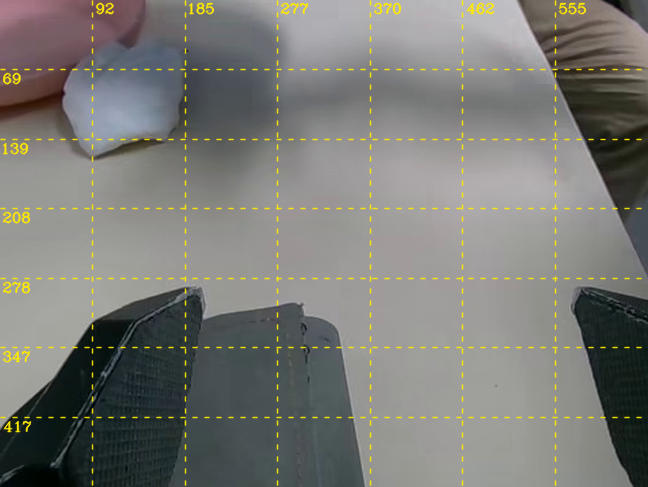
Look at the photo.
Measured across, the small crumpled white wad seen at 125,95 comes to 68 mm.
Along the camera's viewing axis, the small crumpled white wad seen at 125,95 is 307 mm out.
